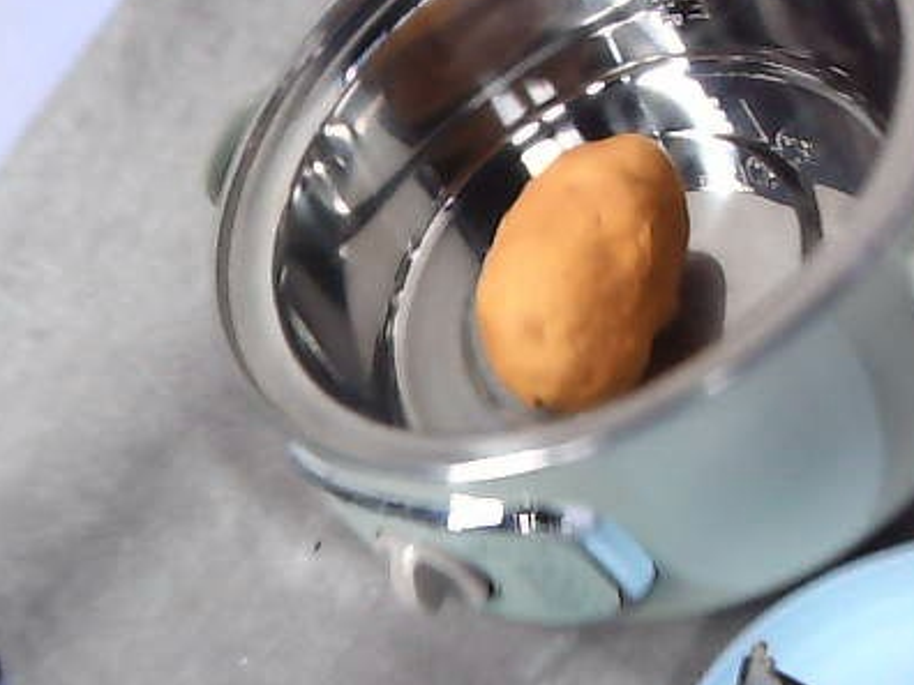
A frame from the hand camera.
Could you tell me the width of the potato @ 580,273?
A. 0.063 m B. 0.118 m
A
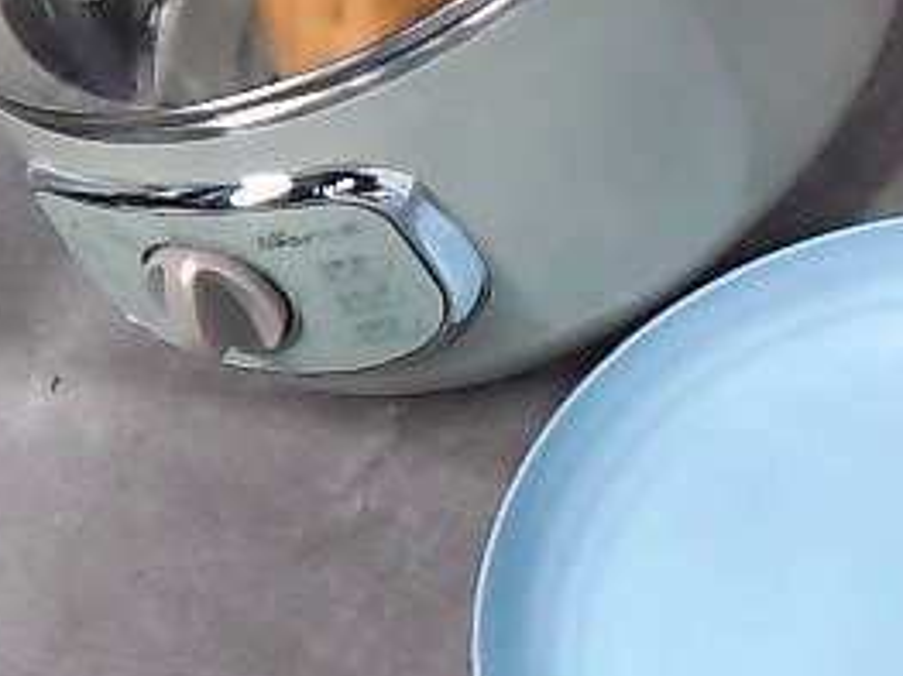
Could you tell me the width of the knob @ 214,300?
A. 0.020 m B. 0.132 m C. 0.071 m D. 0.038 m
D
